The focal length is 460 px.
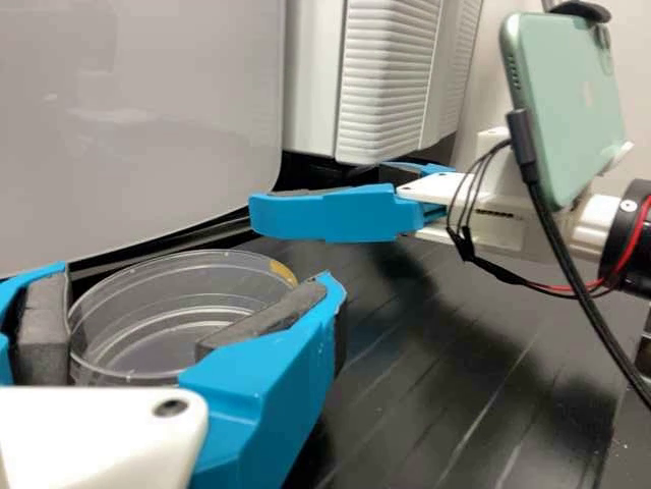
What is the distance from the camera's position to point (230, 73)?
33.3 cm

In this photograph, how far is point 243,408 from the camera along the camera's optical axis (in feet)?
0.265

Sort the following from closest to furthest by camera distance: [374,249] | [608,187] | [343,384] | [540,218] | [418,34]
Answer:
1. [540,218]
2. [343,384]
3. [374,249]
4. [418,34]
5. [608,187]

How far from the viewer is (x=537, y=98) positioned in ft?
0.514

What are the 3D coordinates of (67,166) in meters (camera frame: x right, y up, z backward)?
(-0.142, 0.042, -0.257)

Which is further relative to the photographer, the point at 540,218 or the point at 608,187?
the point at 608,187

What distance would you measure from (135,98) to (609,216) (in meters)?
0.266

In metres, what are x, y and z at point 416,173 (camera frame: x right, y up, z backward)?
(0.071, 0.050, -0.341)

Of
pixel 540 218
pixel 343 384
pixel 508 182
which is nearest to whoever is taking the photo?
pixel 540 218

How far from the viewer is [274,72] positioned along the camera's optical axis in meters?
0.370

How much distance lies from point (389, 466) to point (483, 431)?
1.73 inches

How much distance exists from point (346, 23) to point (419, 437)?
32.5cm

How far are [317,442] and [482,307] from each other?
0.479ft

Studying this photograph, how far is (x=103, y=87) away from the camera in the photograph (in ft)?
0.854

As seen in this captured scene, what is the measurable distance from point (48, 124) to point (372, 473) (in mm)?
231

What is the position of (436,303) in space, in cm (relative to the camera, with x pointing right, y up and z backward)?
(6.9, -3.7, -27.3)

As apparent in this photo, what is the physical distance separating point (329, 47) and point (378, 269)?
7.87 inches

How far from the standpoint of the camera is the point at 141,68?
0.276 meters

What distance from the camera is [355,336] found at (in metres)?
0.236

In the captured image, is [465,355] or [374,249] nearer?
[465,355]

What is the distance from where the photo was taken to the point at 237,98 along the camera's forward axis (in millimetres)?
345

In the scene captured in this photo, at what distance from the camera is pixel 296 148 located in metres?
0.435
